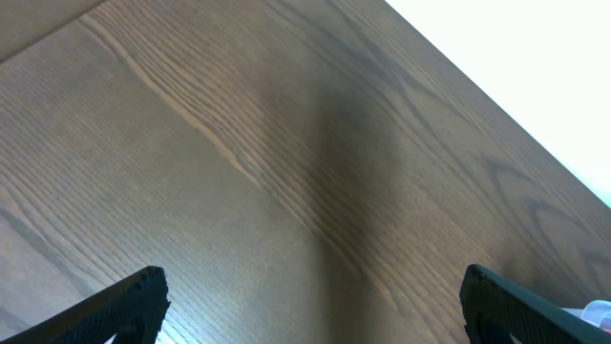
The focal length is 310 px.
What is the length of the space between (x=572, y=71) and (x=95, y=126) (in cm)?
57.8

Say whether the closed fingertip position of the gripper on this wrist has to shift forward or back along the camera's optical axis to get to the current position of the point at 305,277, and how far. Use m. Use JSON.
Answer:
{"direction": "forward", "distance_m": 0.257}

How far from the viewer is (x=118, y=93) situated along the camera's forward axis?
35.3cm

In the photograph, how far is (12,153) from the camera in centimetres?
31.3

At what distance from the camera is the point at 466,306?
9.2 centimetres

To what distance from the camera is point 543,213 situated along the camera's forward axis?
0.456 m

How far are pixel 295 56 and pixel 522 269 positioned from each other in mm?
428

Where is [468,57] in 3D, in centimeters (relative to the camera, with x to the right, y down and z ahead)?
(24.3, -17.4, 46.6)

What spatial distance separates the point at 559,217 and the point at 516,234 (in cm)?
8.9

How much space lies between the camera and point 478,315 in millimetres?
85

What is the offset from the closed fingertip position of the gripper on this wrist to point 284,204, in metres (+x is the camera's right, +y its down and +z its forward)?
(-0.027, 0.003, 0.272)

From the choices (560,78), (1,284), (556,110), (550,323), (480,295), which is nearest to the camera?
(550,323)

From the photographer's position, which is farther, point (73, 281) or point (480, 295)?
point (73, 281)

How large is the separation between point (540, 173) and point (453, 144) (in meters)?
0.155

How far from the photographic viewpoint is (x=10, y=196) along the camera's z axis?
304mm

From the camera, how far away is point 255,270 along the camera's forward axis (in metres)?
0.341

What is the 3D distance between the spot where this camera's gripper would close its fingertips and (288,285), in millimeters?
268

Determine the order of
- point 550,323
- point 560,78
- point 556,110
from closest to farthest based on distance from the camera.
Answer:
point 550,323 < point 560,78 < point 556,110

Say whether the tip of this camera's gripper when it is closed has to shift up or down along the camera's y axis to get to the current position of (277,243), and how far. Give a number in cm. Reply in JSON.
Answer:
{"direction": "down", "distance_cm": 4.7}

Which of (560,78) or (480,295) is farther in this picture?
(560,78)

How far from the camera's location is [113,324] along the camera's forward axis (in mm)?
72

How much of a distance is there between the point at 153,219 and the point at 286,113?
0.652 feet

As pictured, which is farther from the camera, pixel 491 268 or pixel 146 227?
pixel 491 268

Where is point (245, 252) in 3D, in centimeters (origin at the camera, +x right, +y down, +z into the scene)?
(-6.9, 8.9, 34.4)

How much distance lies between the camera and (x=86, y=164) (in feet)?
1.073

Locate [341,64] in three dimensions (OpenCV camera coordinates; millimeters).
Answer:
(47, -152, 435)

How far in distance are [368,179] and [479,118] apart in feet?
0.707
